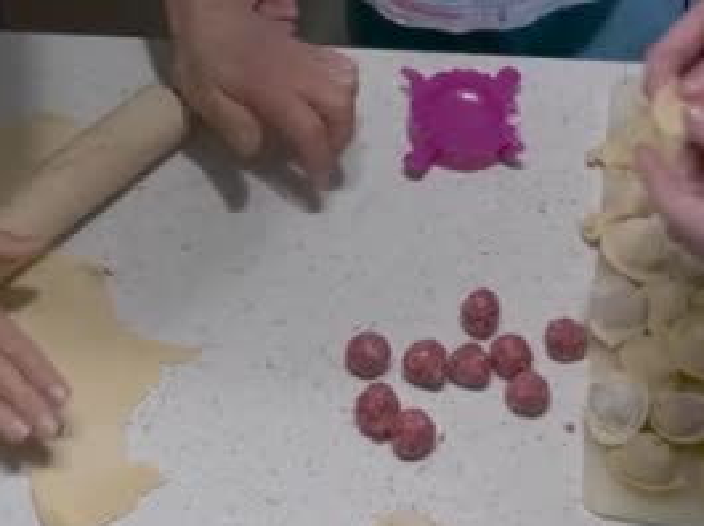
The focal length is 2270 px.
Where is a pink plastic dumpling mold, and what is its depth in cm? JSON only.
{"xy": [463, 120], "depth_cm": 127.1}
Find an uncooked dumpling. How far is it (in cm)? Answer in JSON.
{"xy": [644, 251], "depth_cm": 120.0}
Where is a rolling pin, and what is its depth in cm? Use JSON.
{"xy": [67, 189], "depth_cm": 123.7}
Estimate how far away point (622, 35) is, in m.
1.42
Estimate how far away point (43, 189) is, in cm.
123.6
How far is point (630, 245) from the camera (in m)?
1.20
